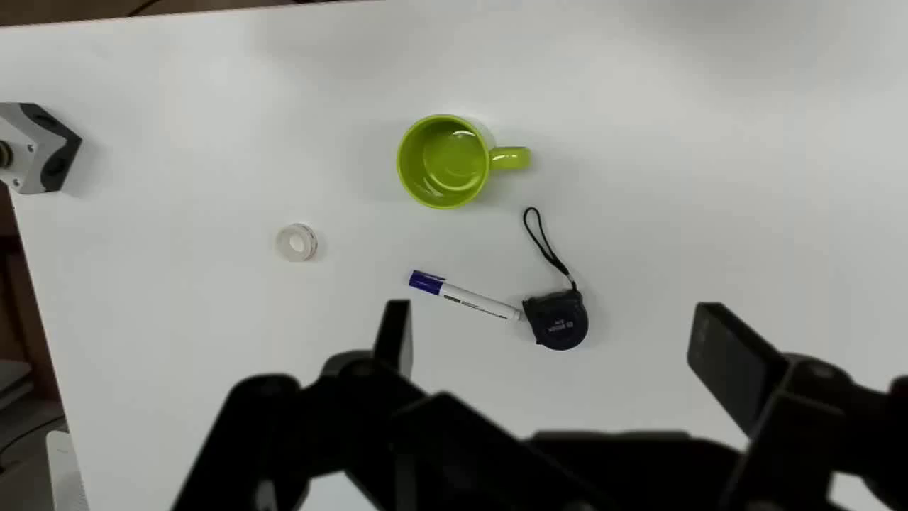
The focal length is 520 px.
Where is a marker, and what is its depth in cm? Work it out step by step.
Location: (423, 281)
Edges: (410, 276), (520, 317)
Size in the image = sqrt((520 - 410)**2 + (317 - 276)**2) = 117 px
Real size ~ 13.4 cm
Depth = focal length * real size / size in the image = 520 * 13.4 / 117 = 59.6 cm
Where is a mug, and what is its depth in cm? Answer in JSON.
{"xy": [449, 155], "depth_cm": 56.0}
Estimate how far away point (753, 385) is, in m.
0.128
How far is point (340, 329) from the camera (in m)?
0.636
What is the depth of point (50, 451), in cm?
111.2
